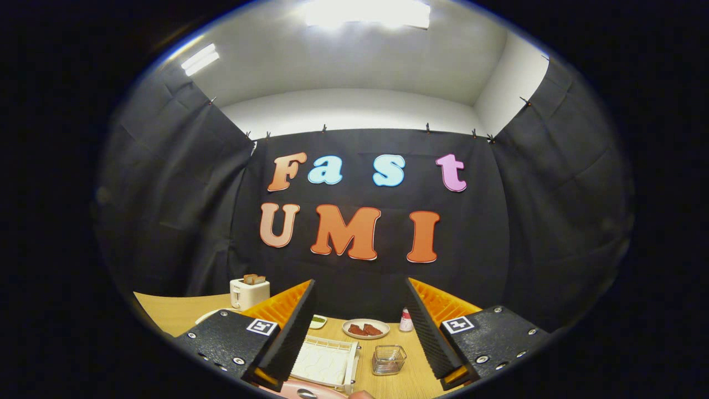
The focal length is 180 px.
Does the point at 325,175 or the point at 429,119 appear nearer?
the point at 325,175

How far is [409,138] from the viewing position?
1172mm

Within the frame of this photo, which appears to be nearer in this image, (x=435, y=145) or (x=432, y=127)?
(x=435, y=145)

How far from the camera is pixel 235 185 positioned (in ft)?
3.62

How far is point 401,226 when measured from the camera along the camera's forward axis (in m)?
0.90

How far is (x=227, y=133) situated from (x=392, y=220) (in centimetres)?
139.6

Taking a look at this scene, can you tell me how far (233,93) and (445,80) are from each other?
3177mm

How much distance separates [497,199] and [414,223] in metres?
0.59

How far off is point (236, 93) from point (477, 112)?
12.028 feet

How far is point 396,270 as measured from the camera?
819mm

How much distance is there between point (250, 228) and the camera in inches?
40.16

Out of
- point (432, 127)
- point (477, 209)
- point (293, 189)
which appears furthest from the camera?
point (432, 127)

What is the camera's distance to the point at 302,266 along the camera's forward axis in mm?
882

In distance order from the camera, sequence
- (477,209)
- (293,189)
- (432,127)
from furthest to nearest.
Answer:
(432,127), (293,189), (477,209)

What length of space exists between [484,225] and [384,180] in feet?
2.17

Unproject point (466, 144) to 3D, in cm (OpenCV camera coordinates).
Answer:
(78.2, -52.5, 110.1)

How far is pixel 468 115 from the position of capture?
1.69 m

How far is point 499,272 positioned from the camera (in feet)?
2.33

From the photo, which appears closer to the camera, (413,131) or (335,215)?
(335,215)

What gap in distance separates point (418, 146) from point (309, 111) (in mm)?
1367

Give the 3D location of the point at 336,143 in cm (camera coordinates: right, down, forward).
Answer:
(-16.7, -51.2, 121.9)

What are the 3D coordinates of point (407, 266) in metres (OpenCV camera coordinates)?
(0.231, 0.337, 0.819)

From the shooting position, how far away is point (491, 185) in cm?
93.2
